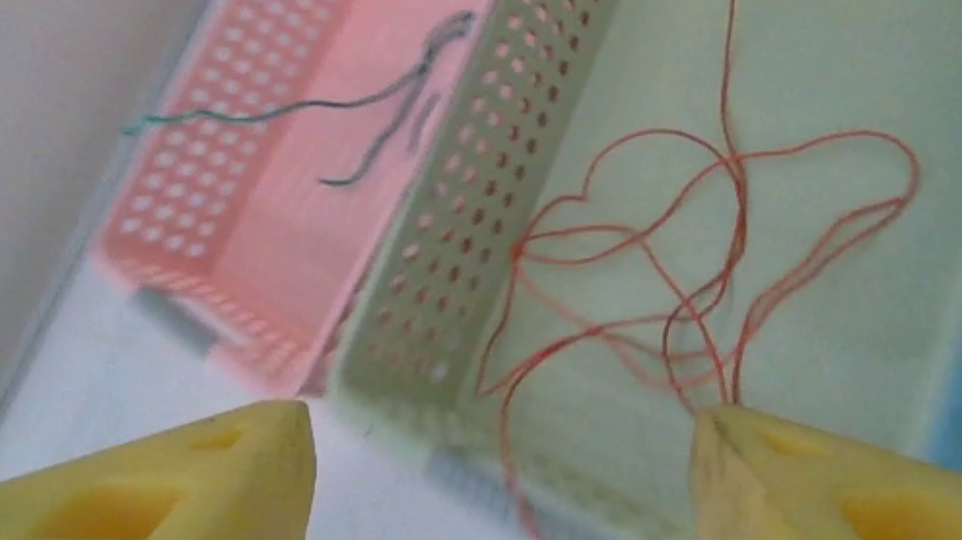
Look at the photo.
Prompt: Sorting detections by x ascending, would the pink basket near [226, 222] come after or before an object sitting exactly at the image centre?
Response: Before.

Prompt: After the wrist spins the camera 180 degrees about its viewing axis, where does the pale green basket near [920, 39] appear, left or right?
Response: Left.

